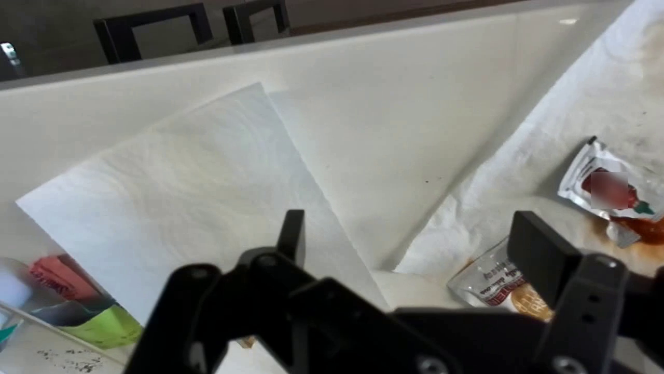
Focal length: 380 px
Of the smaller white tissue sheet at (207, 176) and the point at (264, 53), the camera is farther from the smaller white tissue sheet at (207, 176).
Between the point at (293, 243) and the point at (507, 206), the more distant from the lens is the point at (507, 206).
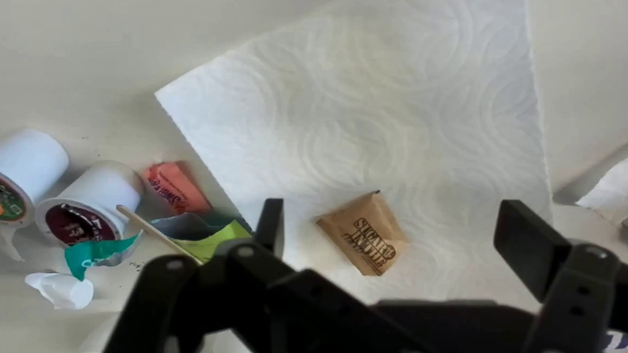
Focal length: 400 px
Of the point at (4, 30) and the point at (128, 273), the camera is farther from the point at (128, 273).
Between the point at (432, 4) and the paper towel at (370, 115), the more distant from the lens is the paper towel at (370, 115).
